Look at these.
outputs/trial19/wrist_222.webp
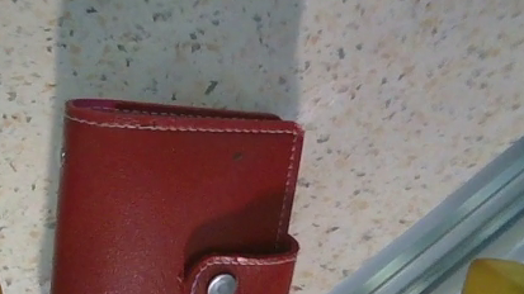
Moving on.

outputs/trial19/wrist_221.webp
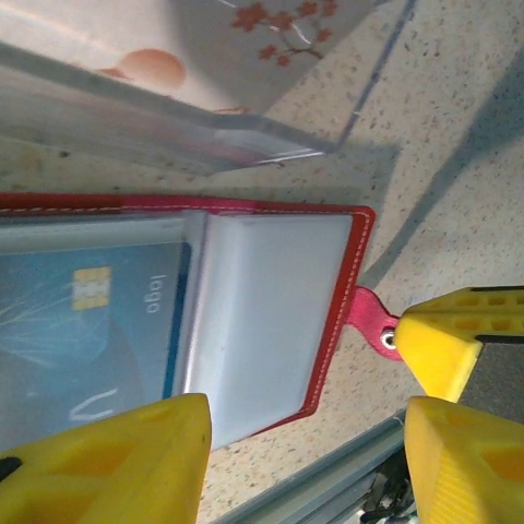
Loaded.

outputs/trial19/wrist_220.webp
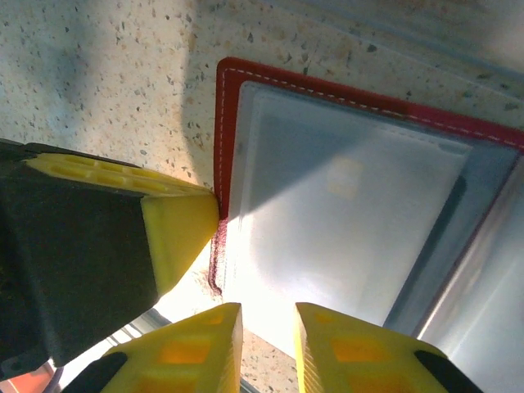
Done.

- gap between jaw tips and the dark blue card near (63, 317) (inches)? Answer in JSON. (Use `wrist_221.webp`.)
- {"result_in": 2.4}
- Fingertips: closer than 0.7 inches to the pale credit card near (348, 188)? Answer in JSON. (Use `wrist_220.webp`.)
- {"result": false}
